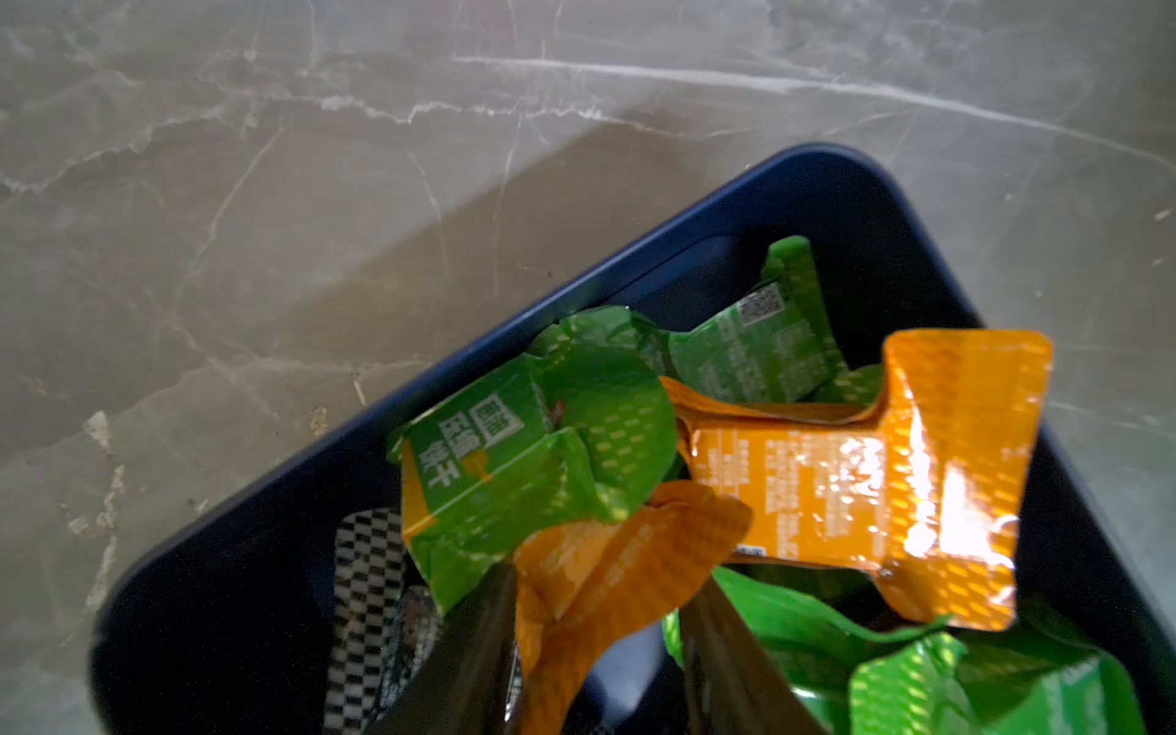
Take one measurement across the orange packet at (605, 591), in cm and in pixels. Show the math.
Physical size ≈ 2.8 cm
Endpoints: (544, 531), (643, 629)
Size in pixels = √((643 − 544)² + (629 − 531)²) = 139 px
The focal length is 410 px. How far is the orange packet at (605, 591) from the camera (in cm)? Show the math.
Depth = focal length × physical size ÷ size in pixels = 410 × 2.8 ÷ 139 = 8.3 cm
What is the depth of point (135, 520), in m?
0.133
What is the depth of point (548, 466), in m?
0.096
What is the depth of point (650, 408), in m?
0.097
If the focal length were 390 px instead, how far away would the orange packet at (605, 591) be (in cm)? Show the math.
Depth = focal length × physical size ÷ size in pixels = 390 × 2.8 ÷ 139 = 7.9 cm
